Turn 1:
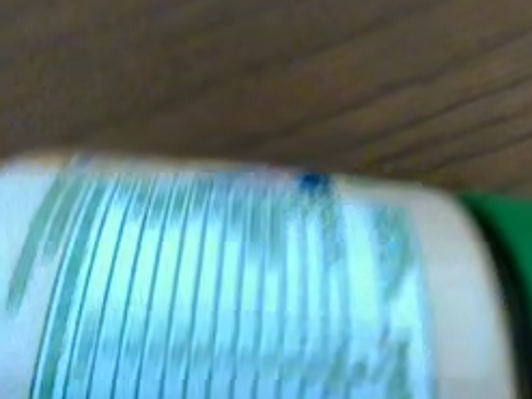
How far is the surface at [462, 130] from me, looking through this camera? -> 12.5 centimeters
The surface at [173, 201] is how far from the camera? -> 7.7 centimeters
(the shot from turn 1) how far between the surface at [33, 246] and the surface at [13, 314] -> 0.7 centimeters
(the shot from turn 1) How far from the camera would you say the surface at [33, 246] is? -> 7.2 centimeters
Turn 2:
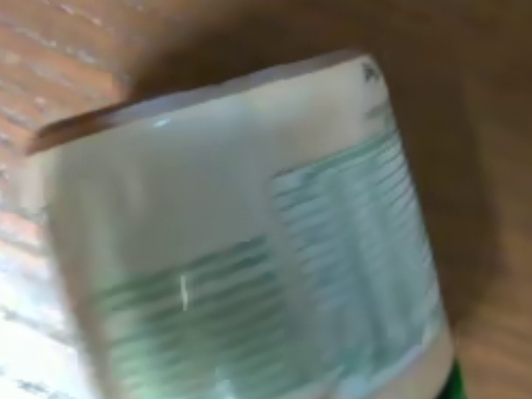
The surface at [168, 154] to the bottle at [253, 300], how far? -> 2.5 centimeters
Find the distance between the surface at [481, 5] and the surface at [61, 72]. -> 9.7 centimeters
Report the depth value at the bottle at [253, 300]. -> 10.4 centimeters
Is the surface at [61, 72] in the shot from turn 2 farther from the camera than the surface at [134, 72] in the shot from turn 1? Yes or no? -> yes
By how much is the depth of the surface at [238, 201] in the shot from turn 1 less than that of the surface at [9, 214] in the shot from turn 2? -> 8.2 centimeters
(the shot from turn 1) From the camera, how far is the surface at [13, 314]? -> 6.7 centimeters
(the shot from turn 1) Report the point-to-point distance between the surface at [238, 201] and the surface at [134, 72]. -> 5.2 centimeters
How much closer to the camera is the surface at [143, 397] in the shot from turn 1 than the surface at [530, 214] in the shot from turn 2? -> 10.3 centimeters
